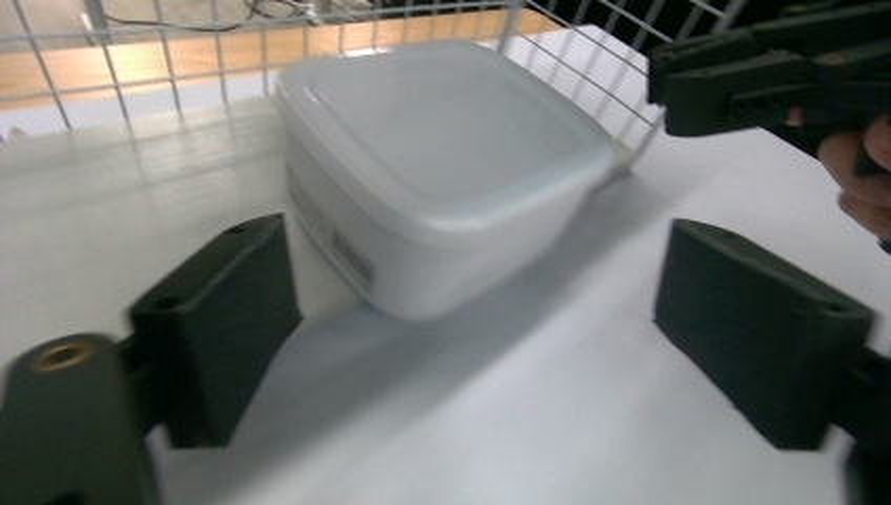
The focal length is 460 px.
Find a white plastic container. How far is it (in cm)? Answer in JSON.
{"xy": [450, 160], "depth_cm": 16.5}
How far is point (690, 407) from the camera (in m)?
0.214
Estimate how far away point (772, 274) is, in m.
0.073
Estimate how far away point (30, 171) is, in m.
0.198
